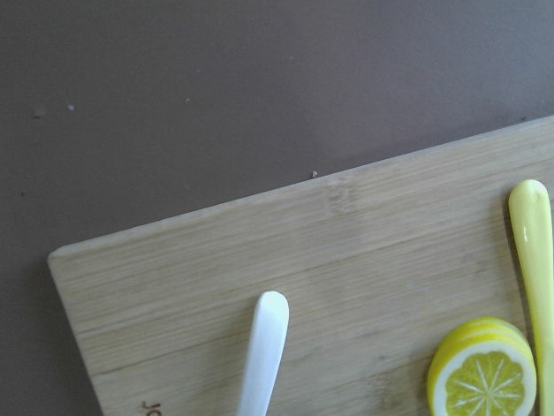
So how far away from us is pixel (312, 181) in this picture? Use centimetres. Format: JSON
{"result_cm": 20.1}
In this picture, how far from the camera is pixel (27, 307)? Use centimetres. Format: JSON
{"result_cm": 20.6}
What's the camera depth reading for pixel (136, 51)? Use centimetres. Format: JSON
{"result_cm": 19.6}
